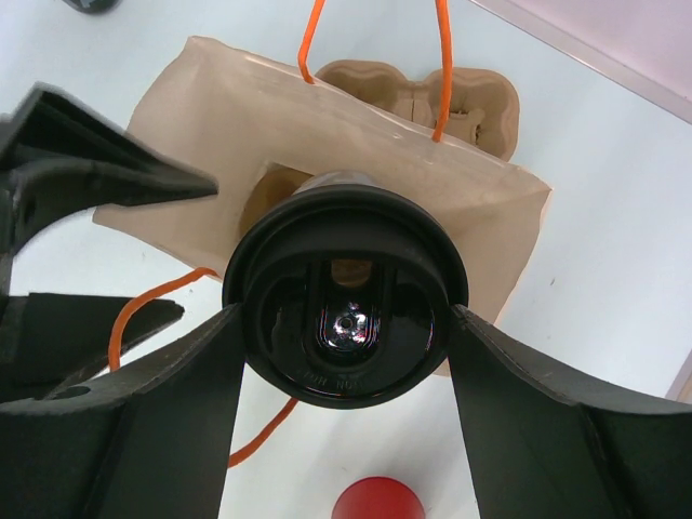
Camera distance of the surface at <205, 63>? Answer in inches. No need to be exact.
The surface at <205, 63> sits about 9 in away.
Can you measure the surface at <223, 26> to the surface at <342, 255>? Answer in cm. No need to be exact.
Just about 48 cm.
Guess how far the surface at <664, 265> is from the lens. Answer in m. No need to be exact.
0.47 m.
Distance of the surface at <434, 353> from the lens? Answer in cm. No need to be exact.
I'd estimate 15 cm.
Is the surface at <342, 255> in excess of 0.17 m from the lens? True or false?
false
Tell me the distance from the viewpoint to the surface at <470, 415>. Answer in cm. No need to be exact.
Roughly 12 cm from the viewpoint.
